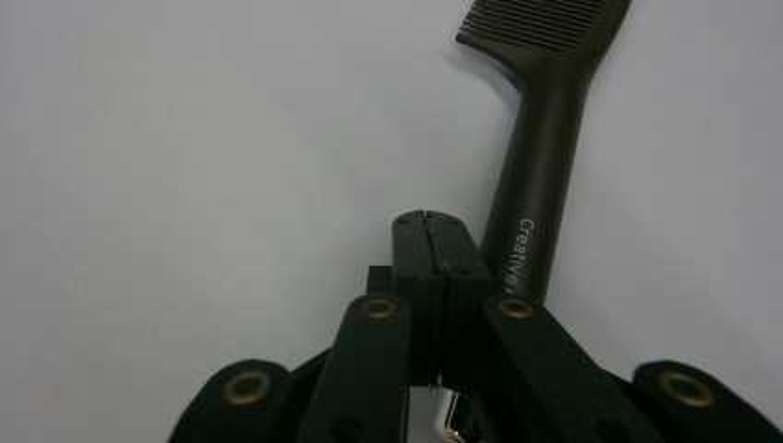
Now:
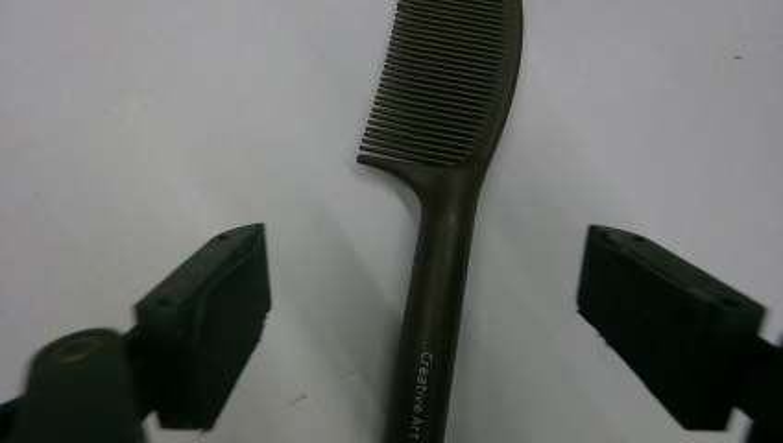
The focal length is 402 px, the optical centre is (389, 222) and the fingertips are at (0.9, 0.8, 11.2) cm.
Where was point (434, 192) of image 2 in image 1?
[538, 76]
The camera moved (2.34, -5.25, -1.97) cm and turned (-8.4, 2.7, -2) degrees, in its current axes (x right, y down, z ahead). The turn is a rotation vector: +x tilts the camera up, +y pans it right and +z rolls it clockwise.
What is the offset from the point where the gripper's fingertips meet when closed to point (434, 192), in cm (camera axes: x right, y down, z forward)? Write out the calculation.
Match in image 1: (538, 76)
Lens distortion: small
With the camera's turn undone = (538, 76) rotated by (8.4, -2.7, 2) degrees = (532, 14)
Parallax in y = 14 − 192 = -178 px
Pixels from centre = 14 − 222 = -208 px
Depth = (focal length × move down − pixels from centre × move ahead) / parallax = (402 × (-5.25) − (-208) × (-1.97)) / (-178) = (-2110.5 − 409.76) / (-178) = -2520.26 / (-178) = 14.2 cm
Right of the camera = (x − centre x) × depth / focal length = (434 − 389) × 14.2 / 402 = 1.6 cm
Down from the camera = (y − centre y) × depth / focal length = (192 − 222) × 14.2 / 402 = -1.1 cm
From the fingertips = (right, down, depth) − fingertips = (1.6, -1.1, 14.2) − (0.9, 0.8, 11.2) = (0.7, -1.9, 3.0) cm
Would closing now pinch that exact spot? no
